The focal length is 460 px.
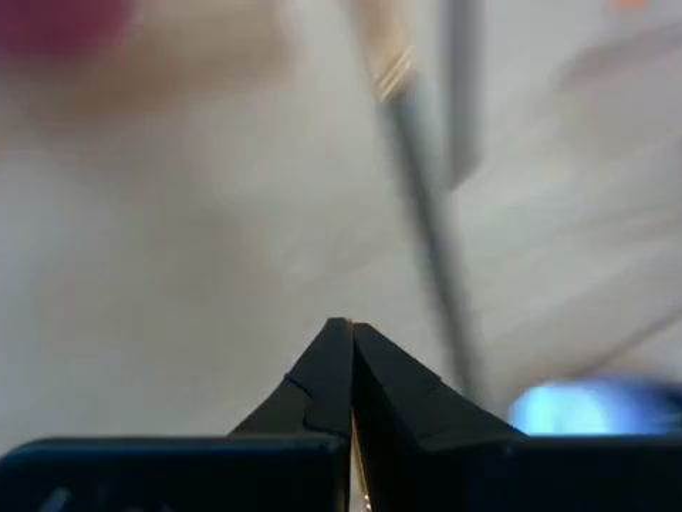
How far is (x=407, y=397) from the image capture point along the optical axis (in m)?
0.070

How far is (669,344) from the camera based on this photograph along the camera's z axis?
0.678 feet

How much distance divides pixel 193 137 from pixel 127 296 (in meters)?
0.049

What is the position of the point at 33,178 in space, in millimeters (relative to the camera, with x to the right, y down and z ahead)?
(-81, -20, 114)

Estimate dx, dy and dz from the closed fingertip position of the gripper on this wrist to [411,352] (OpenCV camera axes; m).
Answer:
(0.022, 0.013, 0.051)

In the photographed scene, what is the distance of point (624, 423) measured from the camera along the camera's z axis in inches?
6.19

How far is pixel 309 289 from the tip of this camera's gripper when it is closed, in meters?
0.038

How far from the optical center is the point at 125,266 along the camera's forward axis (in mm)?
125

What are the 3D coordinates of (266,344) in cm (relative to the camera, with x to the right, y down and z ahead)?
(-2.3, 2.8, 14.2)

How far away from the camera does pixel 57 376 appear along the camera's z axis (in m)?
0.121

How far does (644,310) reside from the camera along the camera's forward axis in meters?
0.199

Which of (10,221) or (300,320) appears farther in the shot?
(300,320)

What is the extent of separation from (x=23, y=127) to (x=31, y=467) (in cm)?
10.9

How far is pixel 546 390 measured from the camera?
165mm

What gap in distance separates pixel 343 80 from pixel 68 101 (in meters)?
0.077

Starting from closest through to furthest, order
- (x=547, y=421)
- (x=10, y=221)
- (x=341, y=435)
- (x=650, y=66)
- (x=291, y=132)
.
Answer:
(x=341, y=435), (x=10, y=221), (x=291, y=132), (x=547, y=421), (x=650, y=66)

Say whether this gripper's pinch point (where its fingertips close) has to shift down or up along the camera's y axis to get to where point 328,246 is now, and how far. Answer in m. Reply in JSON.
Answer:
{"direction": "up", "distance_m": 0.023}

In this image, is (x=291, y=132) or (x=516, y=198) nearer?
(x=291, y=132)

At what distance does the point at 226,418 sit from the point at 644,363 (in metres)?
0.175

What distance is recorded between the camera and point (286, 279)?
14.2 cm

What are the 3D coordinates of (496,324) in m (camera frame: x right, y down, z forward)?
(0.056, 0.025, 0.173)

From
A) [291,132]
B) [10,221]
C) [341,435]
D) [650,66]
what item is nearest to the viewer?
[341,435]

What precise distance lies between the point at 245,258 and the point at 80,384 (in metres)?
0.059

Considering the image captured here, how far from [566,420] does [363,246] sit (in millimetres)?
87

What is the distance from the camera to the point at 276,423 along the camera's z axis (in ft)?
0.199

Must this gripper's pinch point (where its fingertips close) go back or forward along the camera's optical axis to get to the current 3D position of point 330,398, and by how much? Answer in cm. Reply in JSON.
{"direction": "back", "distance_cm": 4.1}
